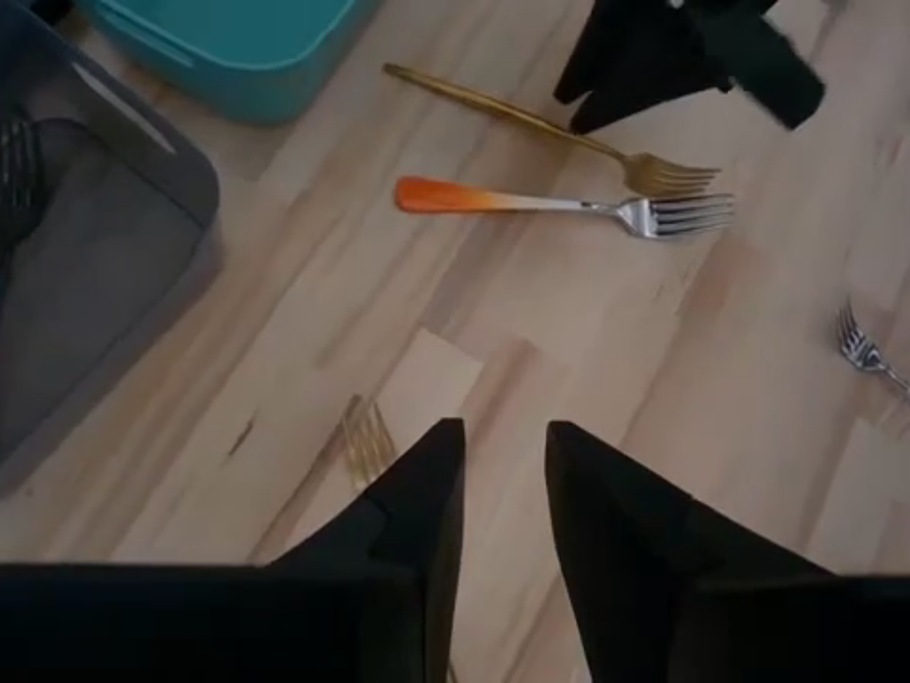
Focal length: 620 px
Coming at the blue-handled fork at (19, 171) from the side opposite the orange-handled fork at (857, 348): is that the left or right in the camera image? left
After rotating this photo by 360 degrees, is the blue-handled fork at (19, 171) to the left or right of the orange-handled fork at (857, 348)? left
